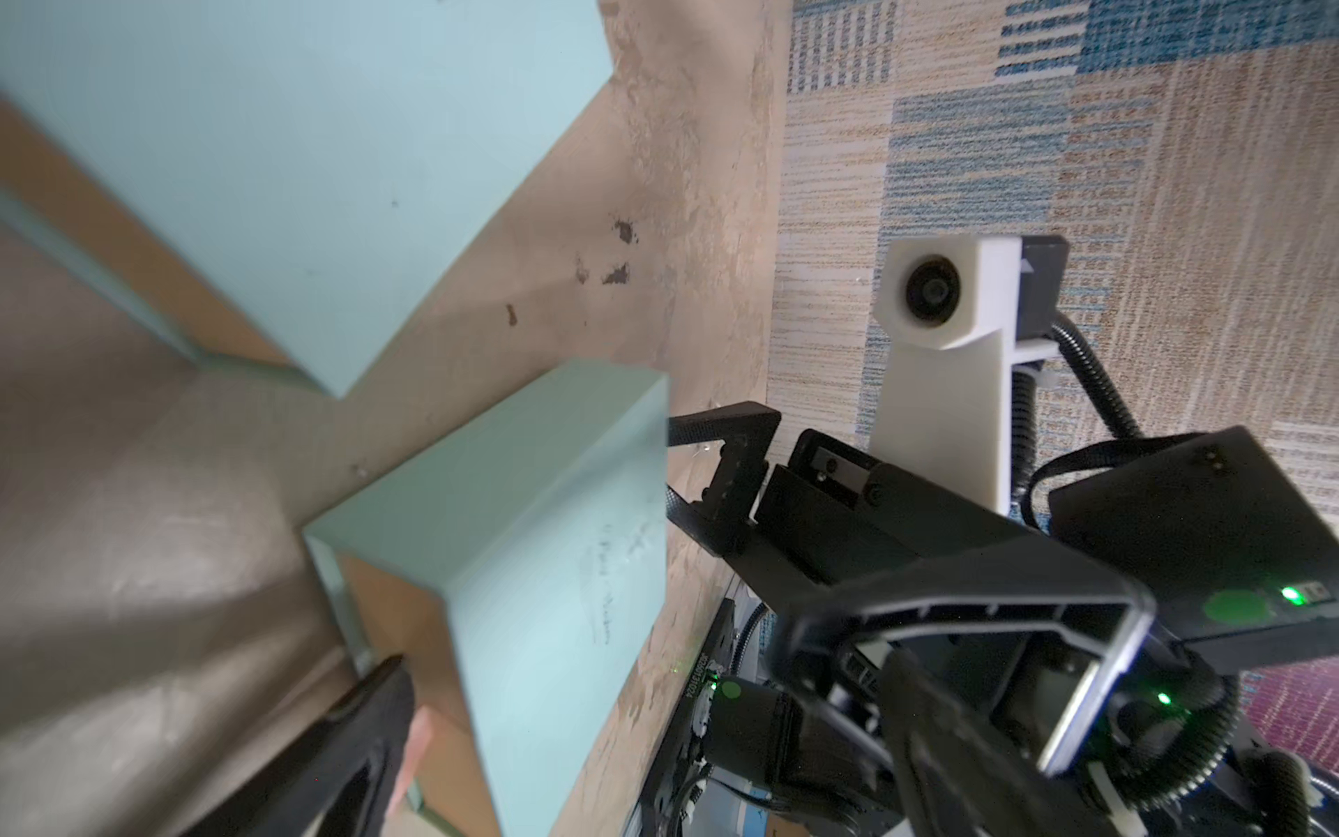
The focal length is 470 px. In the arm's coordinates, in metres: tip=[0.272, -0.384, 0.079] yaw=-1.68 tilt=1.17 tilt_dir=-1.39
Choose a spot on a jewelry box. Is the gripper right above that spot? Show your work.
Jewelry box: pixel (535, 522)
Going straight down, the gripper lands at: (557, 639)
Offset right in the picture ≈ -0.006 m
Offset up in the picture ≈ 0.029 m
Picture right, in the arm's axes = (cos(yaw), sin(yaw)) = (cos(-1.68), sin(-1.68)) = (-0.109, -0.994)
Picture up, in the arm's axes = (-sin(yaw), cos(yaw)) = (0.994, -0.109)
Move = offset right · picture right + offset up · picture up = -0.006 · (-0.109, -0.994) + 0.029 · (0.994, -0.109) = (0.029, 0.003) m
Target = tip + move = (0.272, -0.384) + (0.029, 0.003) = (0.301, -0.381) m
Distance to move = √(0.029² + 0.003²) = 0.029 m
Lined up (within 0.02 m)? 0.029 ≥ 0.02, so no
